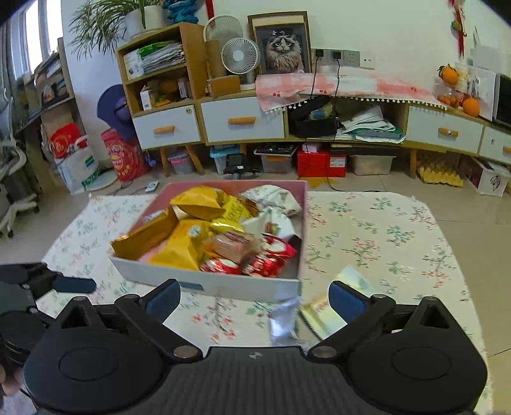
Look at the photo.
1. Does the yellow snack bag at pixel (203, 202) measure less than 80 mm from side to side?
Yep
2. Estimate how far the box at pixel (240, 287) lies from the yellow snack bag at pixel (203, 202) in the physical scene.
126 mm
